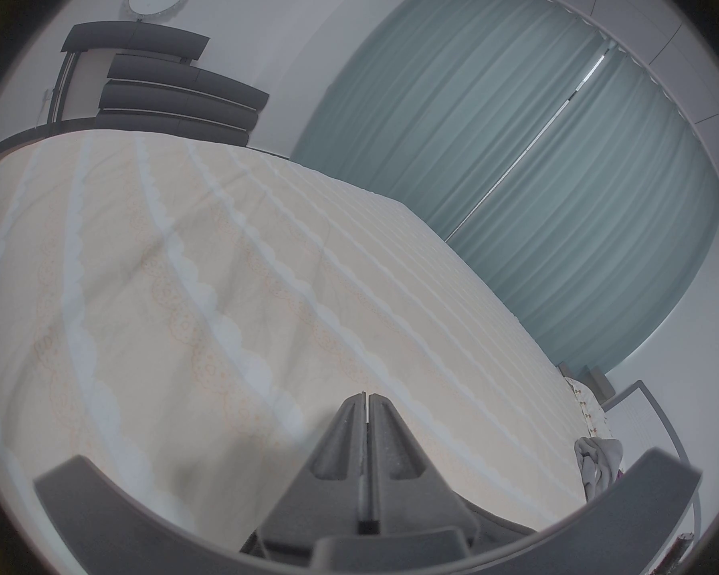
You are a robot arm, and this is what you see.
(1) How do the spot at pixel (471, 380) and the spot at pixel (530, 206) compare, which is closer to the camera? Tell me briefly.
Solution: The spot at pixel (471, 380) is closer.
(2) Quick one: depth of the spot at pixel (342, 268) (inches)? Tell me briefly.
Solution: About 9.5 inches from the camera.
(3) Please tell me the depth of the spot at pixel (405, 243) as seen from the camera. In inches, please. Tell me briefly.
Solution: Roughly 19.5 inches.
